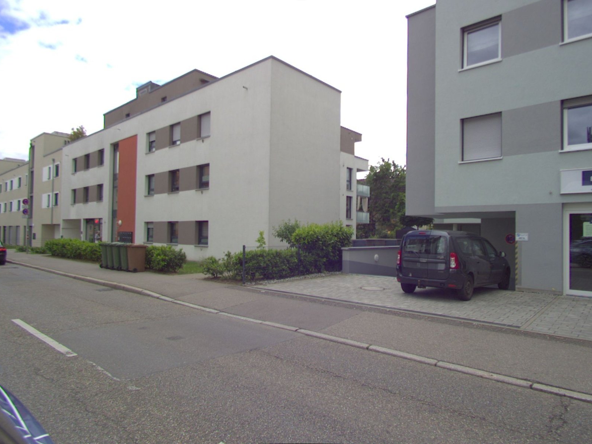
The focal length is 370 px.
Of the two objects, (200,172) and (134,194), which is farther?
(134,194)

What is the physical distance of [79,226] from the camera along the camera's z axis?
37.0 meters

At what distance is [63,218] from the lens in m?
35.6

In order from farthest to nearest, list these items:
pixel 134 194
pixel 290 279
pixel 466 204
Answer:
1. pixel 134 194
2. pixel 290 279
3. pixel 466 204

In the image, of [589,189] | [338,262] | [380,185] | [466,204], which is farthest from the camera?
[380,185]

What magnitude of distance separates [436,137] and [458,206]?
2.91m

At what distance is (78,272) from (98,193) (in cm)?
1791

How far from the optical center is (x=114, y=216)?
2893 cm

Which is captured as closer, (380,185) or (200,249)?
(200,249)

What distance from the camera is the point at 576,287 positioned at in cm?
927

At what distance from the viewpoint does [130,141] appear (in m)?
26.7

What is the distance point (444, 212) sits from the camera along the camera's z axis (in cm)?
1154

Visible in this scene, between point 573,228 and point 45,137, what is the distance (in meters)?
48.1

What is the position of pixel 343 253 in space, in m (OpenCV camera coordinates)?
(1.80, 1.16, 13.88)

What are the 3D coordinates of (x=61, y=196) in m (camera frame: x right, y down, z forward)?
(-22.92, -2.41, 36.60)

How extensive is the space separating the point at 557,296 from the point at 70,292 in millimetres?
12780

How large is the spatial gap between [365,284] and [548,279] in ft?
15.6

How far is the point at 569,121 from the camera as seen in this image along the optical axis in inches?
373

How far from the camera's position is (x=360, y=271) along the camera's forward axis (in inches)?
560

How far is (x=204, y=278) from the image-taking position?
41.1 ft

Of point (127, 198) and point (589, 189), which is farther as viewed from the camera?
point (127, 198)

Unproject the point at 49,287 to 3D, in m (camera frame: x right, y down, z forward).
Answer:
(-7.35, 1.90, 11.19)

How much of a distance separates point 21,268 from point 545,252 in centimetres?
2096
